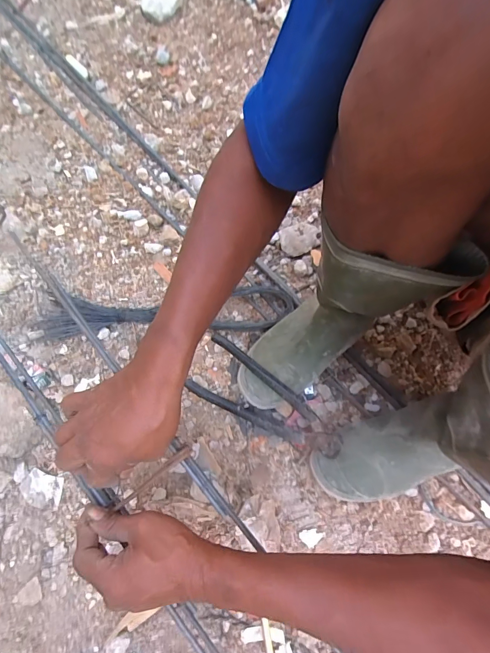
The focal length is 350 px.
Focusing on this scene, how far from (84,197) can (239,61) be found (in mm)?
450

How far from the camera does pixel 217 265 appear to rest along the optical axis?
1.005ft

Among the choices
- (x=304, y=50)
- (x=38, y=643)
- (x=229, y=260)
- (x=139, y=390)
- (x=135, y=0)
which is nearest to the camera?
(x=304, y=50)

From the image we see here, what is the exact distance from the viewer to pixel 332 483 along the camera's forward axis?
1.571 ft

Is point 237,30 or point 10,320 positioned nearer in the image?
point 10,320

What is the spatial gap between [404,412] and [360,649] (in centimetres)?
30.7

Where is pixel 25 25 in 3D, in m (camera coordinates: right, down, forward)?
(-0.496, -0.674, 0.784)

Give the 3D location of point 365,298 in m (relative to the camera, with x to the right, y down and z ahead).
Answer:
(0.118, -0.026, 0.360)

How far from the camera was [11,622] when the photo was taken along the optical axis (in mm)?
421

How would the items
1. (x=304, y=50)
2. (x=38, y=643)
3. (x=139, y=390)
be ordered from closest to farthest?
(x=304, y=50)
(x=139, y=390)
(x=38, y=643)

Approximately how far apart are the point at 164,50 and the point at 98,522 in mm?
890

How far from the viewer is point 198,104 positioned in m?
0.736

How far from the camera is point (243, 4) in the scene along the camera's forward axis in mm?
811

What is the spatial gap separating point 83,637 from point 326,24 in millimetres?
657

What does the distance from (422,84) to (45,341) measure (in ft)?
1.869

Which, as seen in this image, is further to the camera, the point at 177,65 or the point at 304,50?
the point at 177,65

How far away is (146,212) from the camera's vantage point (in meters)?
0.652

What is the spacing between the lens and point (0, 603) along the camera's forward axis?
426 millimetres

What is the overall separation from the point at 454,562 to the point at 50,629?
49.2 cm

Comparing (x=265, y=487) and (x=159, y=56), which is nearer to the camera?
(x=265, y=487)

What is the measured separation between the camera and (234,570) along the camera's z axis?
28.3 centimetres

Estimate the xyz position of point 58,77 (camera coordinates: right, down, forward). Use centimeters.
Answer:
(-39.7, -52.3, 73.7)

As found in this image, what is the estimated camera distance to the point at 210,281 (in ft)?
0.991
